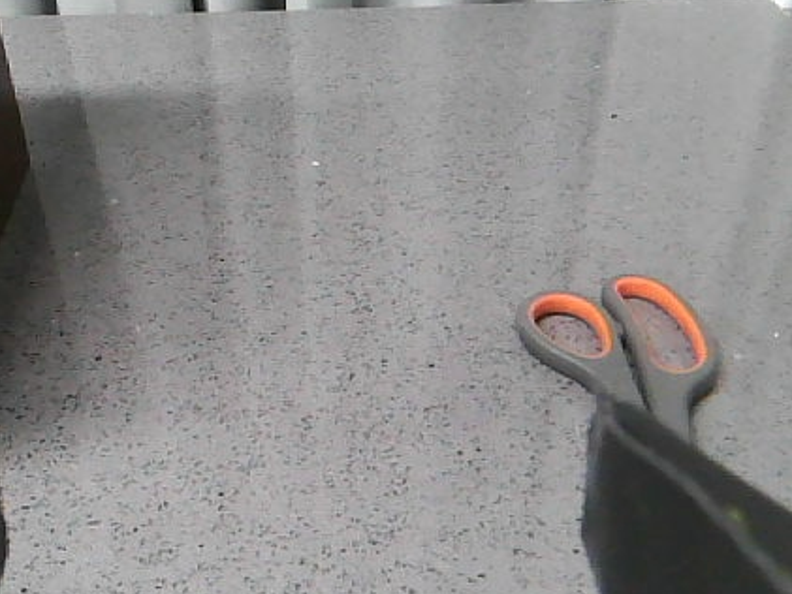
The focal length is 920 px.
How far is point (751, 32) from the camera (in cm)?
66.6
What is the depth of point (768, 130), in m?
0.55
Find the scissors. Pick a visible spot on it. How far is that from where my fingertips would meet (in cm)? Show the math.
Where the fingertips would meet: at (298, 474), depth ≈ 11.7 cm
Scissors: at (655, 386), depth ≈ 36.8 cm
Forward = object depth - fingertip depth = 36.8 - 11.7 = 25.1 cm
Right of the fingertips ≈ 14.3 cm
Down from the fingertips ≈ 3.2 cm
Straight-line distance = √(forward² + right² + down²) = √(25.1² + 14.3² + 3.2²) = 29.1 cm
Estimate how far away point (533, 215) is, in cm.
48.9
